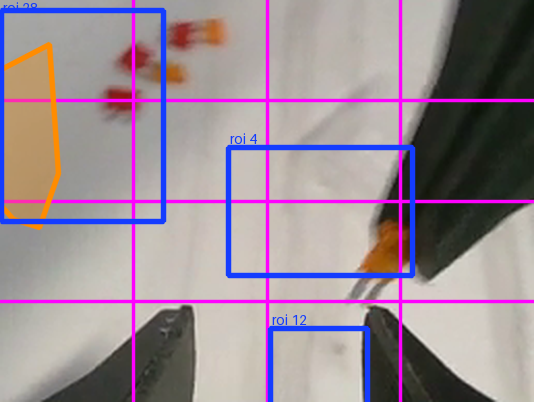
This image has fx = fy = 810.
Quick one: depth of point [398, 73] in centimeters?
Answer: about 50 cm
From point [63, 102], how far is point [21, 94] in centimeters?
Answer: about 2 cm
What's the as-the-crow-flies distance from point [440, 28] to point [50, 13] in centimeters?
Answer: about 25 cm
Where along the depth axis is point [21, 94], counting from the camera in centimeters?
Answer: about 42 cm
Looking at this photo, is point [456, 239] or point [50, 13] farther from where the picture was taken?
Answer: point [50, 13]
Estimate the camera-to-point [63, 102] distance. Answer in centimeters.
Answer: about 42 cm
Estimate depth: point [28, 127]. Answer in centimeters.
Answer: about 41 cm
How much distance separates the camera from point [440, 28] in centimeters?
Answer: about 53 cm
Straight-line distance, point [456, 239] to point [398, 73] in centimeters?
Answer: about 34 cm
